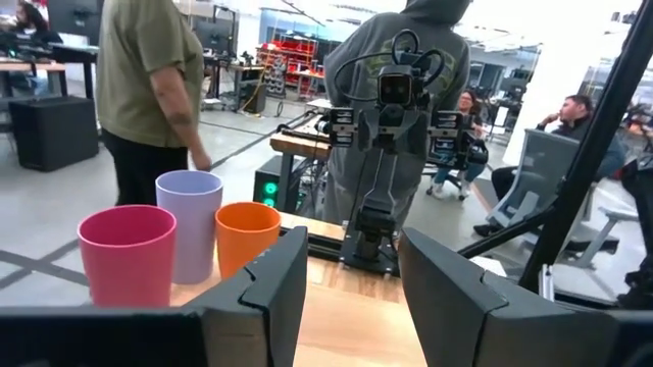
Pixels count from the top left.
Relative to the camera, the surface at (513, 32) sits at a depth of 435.5 centimeters.
Relative to the camera, the surface at (275, 45) sits at a depth of 513.3 centimeters.
Relative to the camera, the surface at (365, 309) sits at a depth of 43.2 centimeters.
Relative to the camera, the surface at (526, 173) sits at a depth of 207.6 centimeters.
Relative to the camera, the surface at (206, 272) sits at a depth of 42.9 centimeters.
Relative to the camera, the surface at (323, 351) sits at a depth of 36.3 centimeters.
